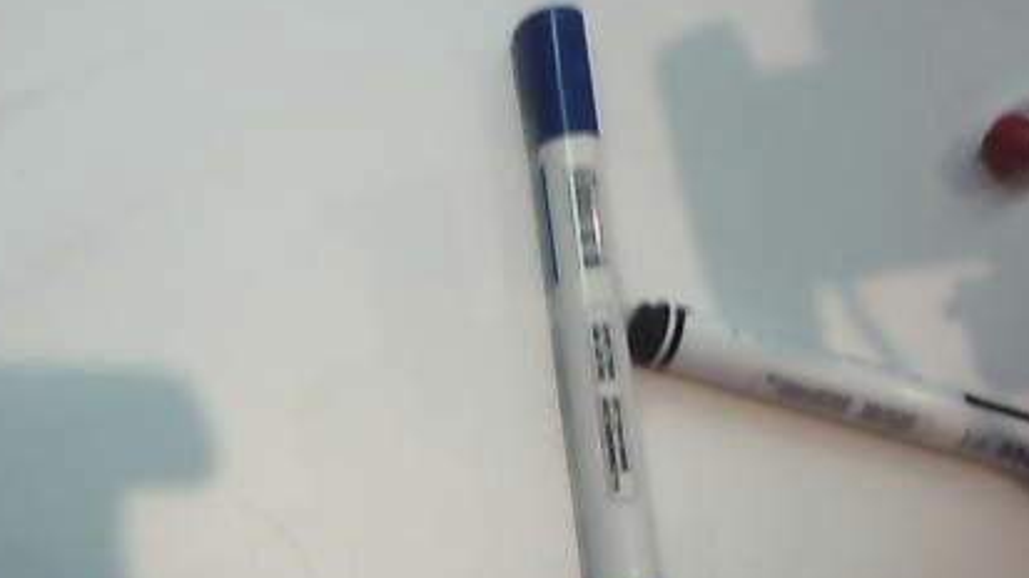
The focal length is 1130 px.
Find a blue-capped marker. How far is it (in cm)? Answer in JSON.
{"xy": [616, 541], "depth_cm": 25.3}
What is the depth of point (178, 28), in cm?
26.0
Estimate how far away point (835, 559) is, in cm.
27.4
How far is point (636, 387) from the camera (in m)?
0.270
